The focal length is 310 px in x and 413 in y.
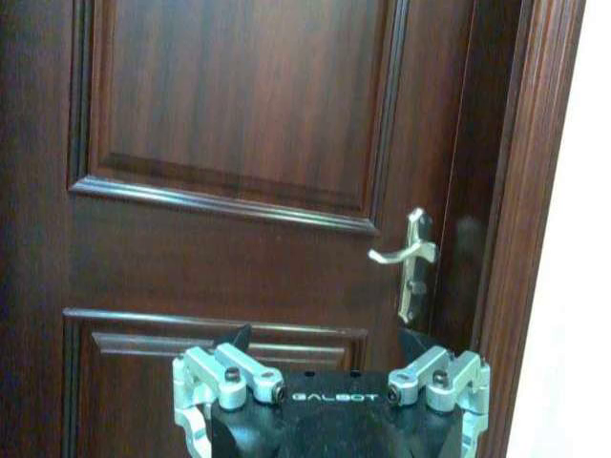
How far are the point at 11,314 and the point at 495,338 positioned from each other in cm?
66.4

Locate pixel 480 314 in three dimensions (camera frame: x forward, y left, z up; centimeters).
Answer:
(44.7, -24.5, -8.9)

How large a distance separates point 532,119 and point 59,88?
2.055 ft

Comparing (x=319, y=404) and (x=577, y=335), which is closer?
(x=319, y=404)

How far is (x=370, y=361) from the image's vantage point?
534 millimetres

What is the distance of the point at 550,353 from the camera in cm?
49.0

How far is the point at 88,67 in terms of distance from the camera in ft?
1.316

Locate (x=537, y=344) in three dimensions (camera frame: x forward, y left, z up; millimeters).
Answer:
(482, -353, -132)

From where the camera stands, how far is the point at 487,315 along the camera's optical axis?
43.9 cm

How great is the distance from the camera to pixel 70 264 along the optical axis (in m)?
0.419

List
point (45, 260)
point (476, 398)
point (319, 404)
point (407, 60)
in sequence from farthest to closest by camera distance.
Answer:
point (407, 60)
point (45, 260)
point (476, 398)
point (319, 404)

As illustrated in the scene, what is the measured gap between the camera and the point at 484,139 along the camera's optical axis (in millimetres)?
461

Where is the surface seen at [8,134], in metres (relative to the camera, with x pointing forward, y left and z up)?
(0.388, 0.384, 0.094)

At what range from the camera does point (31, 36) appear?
0.384 metres

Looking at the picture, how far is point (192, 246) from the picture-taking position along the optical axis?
0.452 metres

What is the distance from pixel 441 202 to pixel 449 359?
1.373ft

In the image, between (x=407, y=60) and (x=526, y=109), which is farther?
(x=407, y=60)

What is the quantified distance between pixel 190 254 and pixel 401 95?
14.75 inches

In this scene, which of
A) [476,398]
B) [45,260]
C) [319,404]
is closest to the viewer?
[319,404]

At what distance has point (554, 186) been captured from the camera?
0.456m

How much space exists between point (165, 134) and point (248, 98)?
122 mm

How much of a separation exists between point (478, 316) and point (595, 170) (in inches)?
9.77

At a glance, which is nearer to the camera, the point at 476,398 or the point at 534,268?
the point at 476,398
